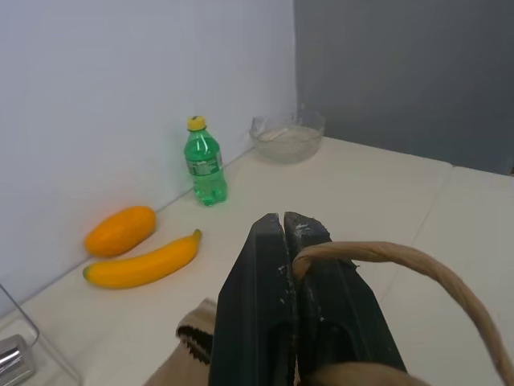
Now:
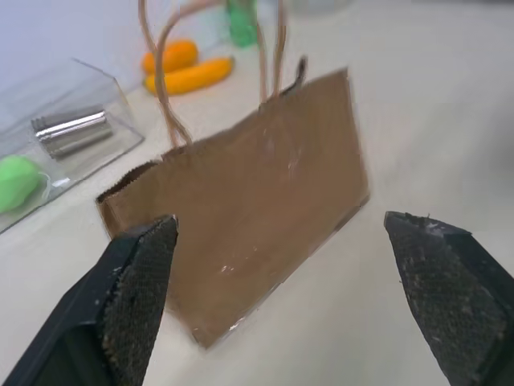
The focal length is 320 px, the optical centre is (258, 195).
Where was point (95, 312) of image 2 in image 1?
on the gripper
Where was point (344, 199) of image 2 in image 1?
out of view
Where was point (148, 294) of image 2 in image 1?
on the gripper
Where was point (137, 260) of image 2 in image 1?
on the gripper
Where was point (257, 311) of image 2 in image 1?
out of view
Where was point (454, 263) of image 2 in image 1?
on the gripper
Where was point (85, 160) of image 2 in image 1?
out of view
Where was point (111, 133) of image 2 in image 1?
[32, 374]
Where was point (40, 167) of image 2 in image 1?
out of view
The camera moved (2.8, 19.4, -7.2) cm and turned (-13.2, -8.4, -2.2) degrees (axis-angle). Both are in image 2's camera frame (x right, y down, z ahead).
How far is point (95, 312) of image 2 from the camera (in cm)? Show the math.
Match in image 1: it moves with the camera, so can't triangulate
Estimated depth ~ 5.8 cm
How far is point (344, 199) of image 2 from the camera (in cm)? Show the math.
Match in image 1: out of view, so can't triangulate
Estimated depth ~ 29.4 cm
